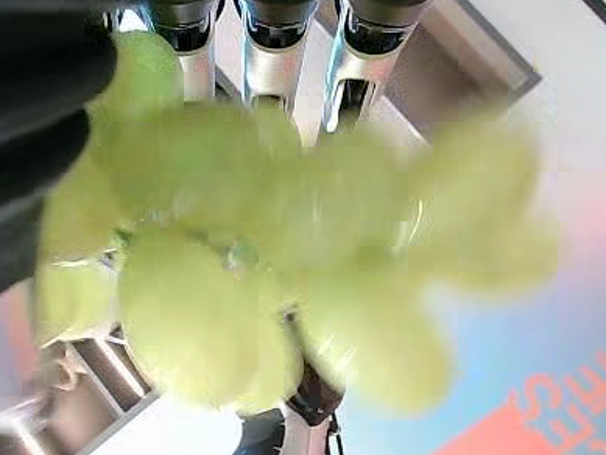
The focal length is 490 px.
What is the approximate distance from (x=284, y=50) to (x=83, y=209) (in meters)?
0.08

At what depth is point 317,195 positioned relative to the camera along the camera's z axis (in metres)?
0.10

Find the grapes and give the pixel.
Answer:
[228, 248]

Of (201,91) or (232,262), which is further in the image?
(201,91)

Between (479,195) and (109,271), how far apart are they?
0.07 meters

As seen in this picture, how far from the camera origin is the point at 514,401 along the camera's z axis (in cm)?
113.6

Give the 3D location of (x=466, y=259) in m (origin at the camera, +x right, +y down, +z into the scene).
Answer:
(0.027, 0.006, 0.088)

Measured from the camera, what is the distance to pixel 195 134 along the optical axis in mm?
94

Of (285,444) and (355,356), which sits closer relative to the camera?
(355,356)

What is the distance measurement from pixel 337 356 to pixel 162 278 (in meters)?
0.04

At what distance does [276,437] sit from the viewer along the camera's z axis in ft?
1.08

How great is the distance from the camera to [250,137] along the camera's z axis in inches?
3.86

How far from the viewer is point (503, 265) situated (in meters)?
0.09

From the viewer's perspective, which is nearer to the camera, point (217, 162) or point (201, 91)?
point (217, 162)

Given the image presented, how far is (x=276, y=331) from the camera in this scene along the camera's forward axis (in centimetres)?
9.6

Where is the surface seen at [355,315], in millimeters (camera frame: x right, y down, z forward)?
(10, 16, 92)

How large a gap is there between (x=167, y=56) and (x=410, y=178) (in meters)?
0.06

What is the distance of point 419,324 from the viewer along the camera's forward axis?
94mm
